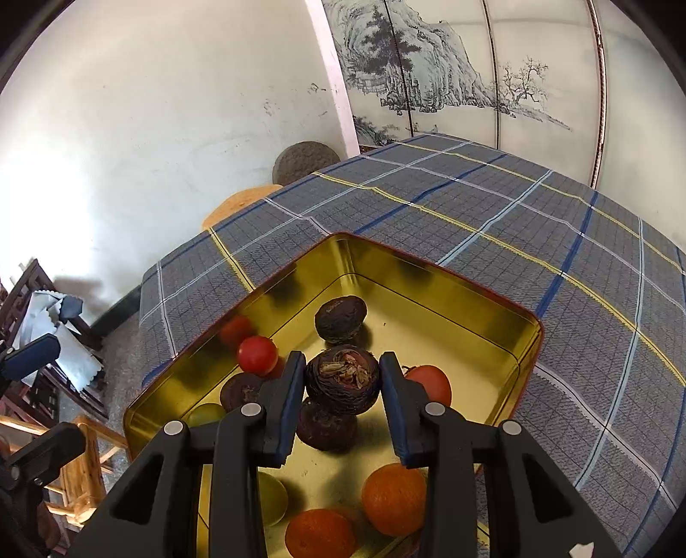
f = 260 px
I need to know: is the red tomato at x=257, y=355 over 320 millimeters from the camera? Return a boolean.
False

I need to know: is the gold tin at x=433, y=275 over 400 millimeters from the camera? Return a boolean.
False

I need to know: is the green fruit at x=272, y=498 over 200 millimeters from the camera? Return a boolean.
False

I need to know: is the spot at pixel x=121, y=320 over 840 millimeters from the camera? Return a boolean.
True

I need to know: is the spot at pixel x=127, y=240 over 900 millimeters from the camera? Return a boolean.
True

I need to know: is the spot at pixel x=510, y=182 over 150 millimeters from the camera? Return a boolean.
True

Please compare the spot at pixel x=331, y=86 and the spot at pixel x=456, y=383 and say which is nearer to the camera.
The spot at pixel x=456, y=383

